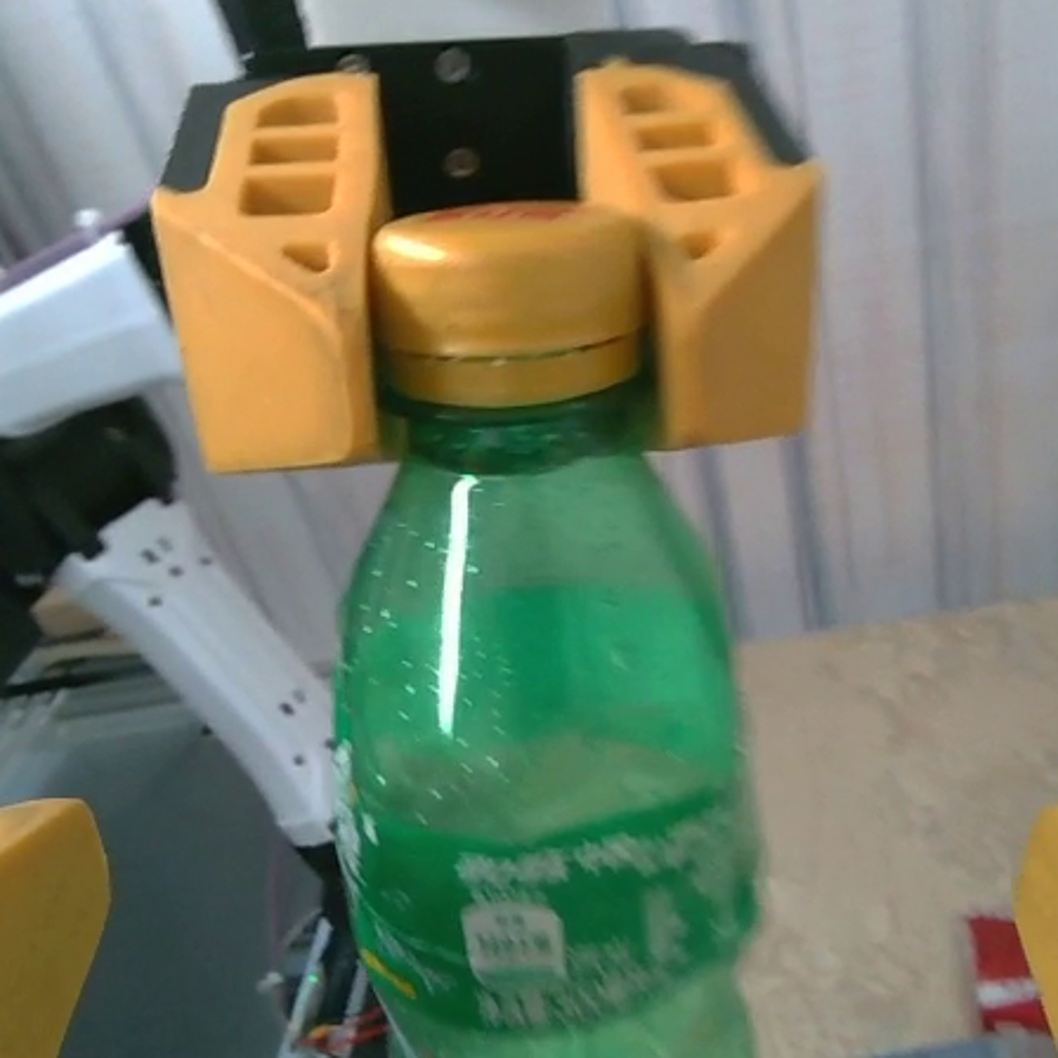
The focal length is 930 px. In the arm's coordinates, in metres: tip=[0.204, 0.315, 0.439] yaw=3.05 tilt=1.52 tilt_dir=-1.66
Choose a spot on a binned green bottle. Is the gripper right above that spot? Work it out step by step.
Binned green bottle: pixel (549, 827)
Going straight down, the gripper lands at: (582, 921)
Gap right in the image ≈ -0.001 m
Gap up in the image ≈ 0.005 m
Image right, in the arm's axes = (cos(yaw), sin(yaw)) = (cos(3.05), sin(3.05)) = (-0.996, 0.091)
Image up, in the arm's axes = (-sin(yaw), cos(yaw)) = (-0.091, -0.996)
Move = gap right * image right + gap up * image up = -0.001 * (-0.996, 0.091) + 0.005 * (-0.091, -0.996) = (0.001, -0.005) m
New position = tip + move = (0.204, 0.315) + (0.001, -0.005) = (0.205, 0.310) m
Length of the move = sqrt(0.001^2 + (-0.005)^2) = 0.005 m
Lined up (within 0.02 m)? 0.005 < 0.02, so yes
